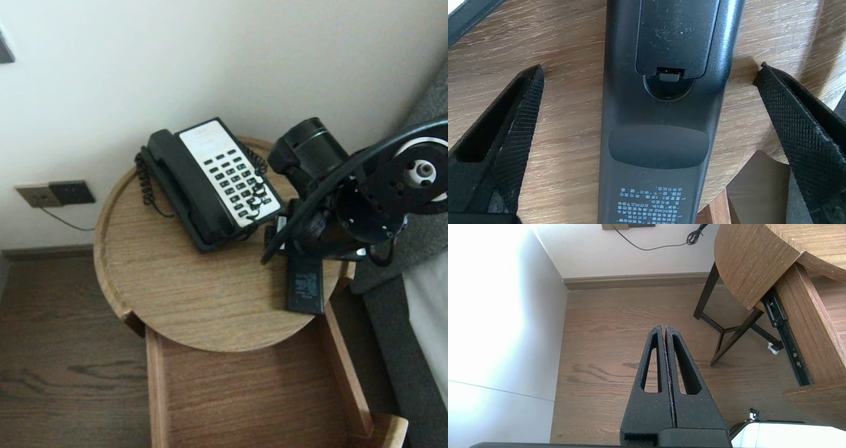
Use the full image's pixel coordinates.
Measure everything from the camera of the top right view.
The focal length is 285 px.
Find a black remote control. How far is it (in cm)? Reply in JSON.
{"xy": [674, 9], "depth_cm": 9.5}
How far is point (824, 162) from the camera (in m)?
0.075
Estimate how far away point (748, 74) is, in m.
0.129
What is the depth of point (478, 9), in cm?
9.0
